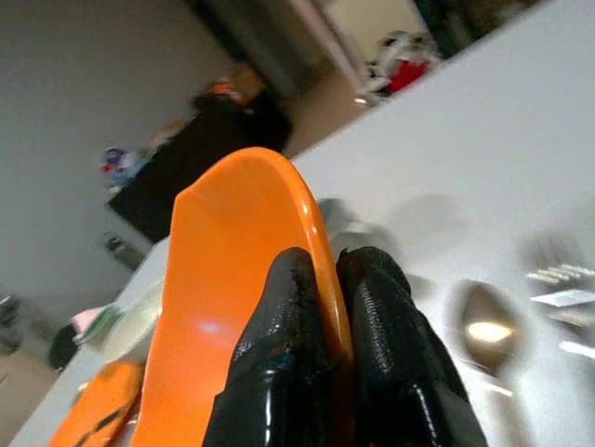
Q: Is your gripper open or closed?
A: Closed on an object
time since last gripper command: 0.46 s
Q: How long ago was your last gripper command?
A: 0.46 s
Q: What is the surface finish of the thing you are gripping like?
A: Smooth and glossy
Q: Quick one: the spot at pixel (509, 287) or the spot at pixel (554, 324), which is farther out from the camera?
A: The spot at pixel (509, 287) is farther.
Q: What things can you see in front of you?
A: An orange dish held in black gripper fingers, a spoon, a fork and other items on a white table, with a dark piece of furniture and clutter behind.
